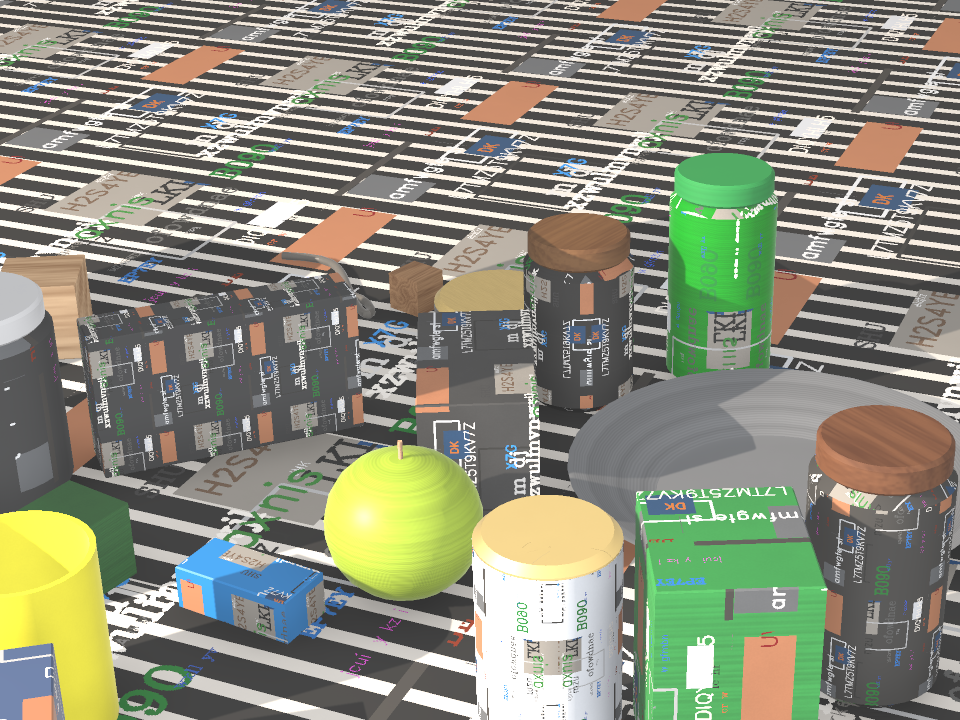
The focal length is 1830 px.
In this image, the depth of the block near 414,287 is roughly 1269 mm.
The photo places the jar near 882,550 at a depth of 828 mm.
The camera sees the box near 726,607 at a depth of 757 mm.
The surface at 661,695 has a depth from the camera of 776 mm.
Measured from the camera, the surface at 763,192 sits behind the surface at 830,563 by 267 mm.
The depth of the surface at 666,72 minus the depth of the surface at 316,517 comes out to 711 mm.
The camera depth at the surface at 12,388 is 1016 mm.
